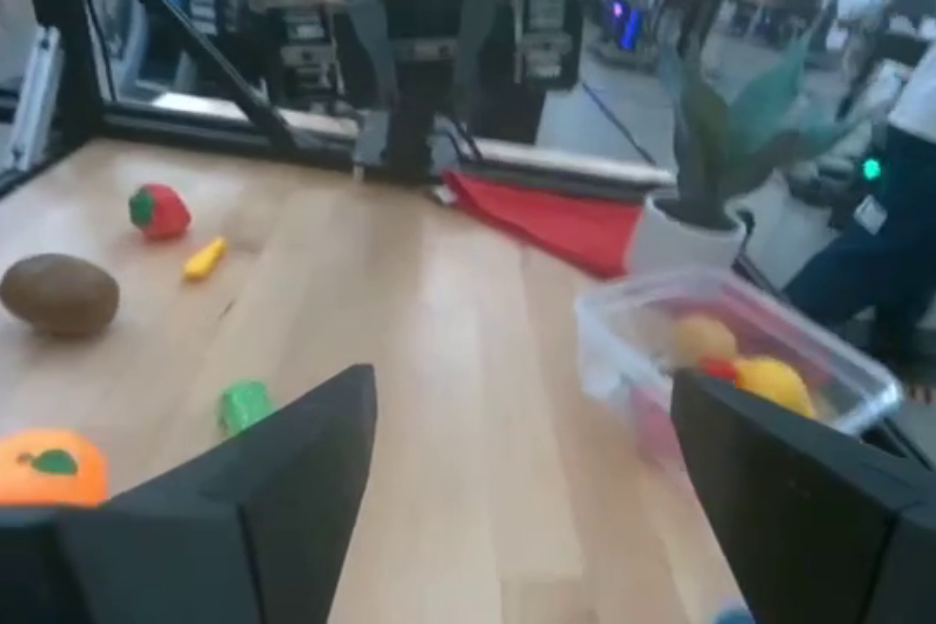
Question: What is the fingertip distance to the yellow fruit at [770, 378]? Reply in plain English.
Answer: From the fingertips, the distance to the yellow fruit at [770, 378] comes to 36.1 centimetres.

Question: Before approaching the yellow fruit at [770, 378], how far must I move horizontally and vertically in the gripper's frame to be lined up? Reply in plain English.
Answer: The sideways and vertical offset from the gripper's axis to the yellow fruit at [770, 378] is 20.6 centimetres to the right and 13.5 centimetres down.

